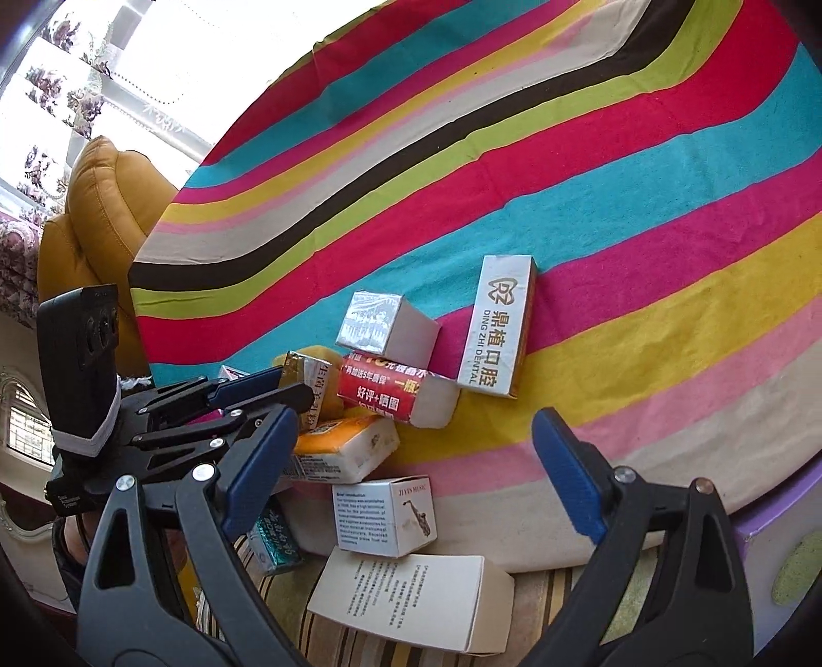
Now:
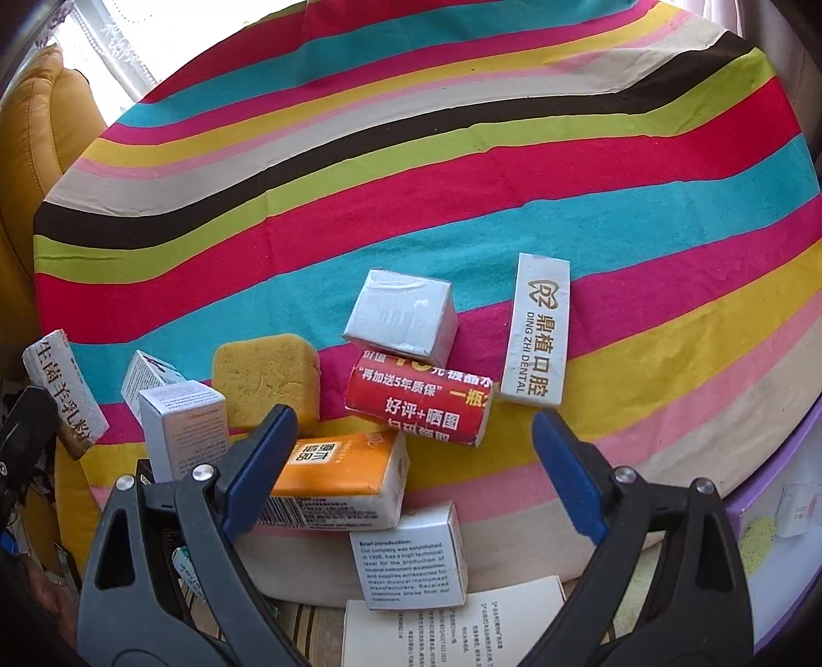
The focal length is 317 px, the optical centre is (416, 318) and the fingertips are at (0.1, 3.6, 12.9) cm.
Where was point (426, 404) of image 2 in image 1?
[379, 391]
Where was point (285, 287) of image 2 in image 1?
[326, 307]
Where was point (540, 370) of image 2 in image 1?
[491, 363]
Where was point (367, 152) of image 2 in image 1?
[388, 179]
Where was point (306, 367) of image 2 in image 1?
[330, 368]
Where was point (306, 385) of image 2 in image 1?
[330, 382]
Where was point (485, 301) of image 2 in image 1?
[464, 303]
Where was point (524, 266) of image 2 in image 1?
[487, 267]
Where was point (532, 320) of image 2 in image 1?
[488, 317]
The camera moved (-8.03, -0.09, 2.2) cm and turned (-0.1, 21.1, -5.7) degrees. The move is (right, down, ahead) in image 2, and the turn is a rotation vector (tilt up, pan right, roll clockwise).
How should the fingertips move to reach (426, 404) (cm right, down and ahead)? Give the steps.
Same point in image 1: (379, 391)
Lens distortion: small
Without the rotation = (379, 391) rotated by (0.1, -21.1, 5.7) degrees = (241, 389)
Disparity in x = 241 - 426 = -185 px
Pixels from centre = 241 - 416 = -175 px
Depth = (focal length * move right - pixels from centre * move ahead) / disparity = (317 * (-8.03) - (-175) * 2.2) / (-185) = (-2545.51 - (-385)) / (-185) = -2160.51 / (-185) = 11.7 cm
Right of the camera = (x - centre x) * depth / focal length = (426 - 416) * 11.7 / 317 = 0.4 cm
Down from the camera = (y - centre y) * depth / focal length = (404 - 318) * 11.7 / 317 = 3.2 cm
Offset = (right, down, depth) - fingertips = (0.4, 3.2, 11.7) - (0.1, 3.6, 12.9) = (0.3, -0.4, -1.2) cm
Between the fingers? yes
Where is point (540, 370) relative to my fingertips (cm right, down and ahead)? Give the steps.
Same point in image 1: (491, 363)
Lens distortion: small
Without the rotation = (491, 363) rotated by (0.1, -21.1, 5.7) degrees = (368, 363)
Disparity in x = 368 - 540 = -172 px
Pixels from centre = 368 - 416 = -48 px
Depth = (focal length * move right - pixels from centre * move ahead) / disparity = (317 * (-8.03) - (-48) * 2.2) / (-172) = (-2545.51 - (-105.6)) / (-172) = -2439.91 / (-172) = 14.2 cm
Right of the camera: about 5.9 cm
Down from the camera: about 2.5 cm
Offset = (right, down, depth) - fingertips = (5.9, 2.5, 14.2) - (0.1, 3.6, 12.9) = (5.8, -1.1, 1.3) cm
Between the fingers? no
